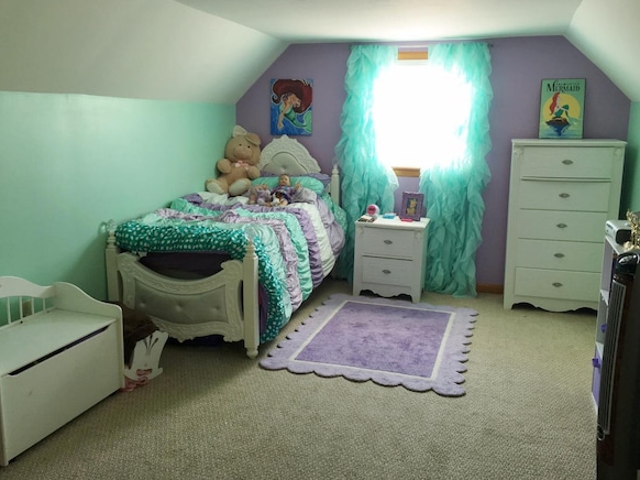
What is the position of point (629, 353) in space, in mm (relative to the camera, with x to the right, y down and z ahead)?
(1005, 369, 2023)

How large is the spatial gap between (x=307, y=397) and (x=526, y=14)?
2453 mm

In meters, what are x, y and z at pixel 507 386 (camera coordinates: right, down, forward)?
(0.95, 0.75, 3.16)

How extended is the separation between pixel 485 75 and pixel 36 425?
364cm

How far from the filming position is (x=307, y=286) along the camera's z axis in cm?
396

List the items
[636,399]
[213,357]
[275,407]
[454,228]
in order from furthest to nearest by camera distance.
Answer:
[454,228]
[213,357]
[275,407]
[636,399]

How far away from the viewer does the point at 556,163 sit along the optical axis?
4100 mm

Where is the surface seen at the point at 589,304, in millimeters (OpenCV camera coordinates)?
(1830, 436, 4222)

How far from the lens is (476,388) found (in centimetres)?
314

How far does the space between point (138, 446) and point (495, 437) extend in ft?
4.94

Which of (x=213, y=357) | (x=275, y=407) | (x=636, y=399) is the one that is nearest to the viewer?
(x=636, y=399)

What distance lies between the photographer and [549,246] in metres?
4.21

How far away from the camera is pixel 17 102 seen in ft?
9.47

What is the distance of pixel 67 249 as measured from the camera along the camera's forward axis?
3.28 meters

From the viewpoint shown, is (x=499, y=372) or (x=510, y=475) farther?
(x=499, y=372)

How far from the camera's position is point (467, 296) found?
4.73m

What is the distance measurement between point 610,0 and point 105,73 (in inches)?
98.9

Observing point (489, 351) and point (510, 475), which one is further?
point (489, 351)

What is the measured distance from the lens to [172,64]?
377 centimetres

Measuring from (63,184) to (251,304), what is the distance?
116 cm

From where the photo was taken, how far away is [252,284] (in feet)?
10.9

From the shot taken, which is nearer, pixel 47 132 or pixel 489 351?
pixel 47 132

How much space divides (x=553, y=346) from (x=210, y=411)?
6.90ft
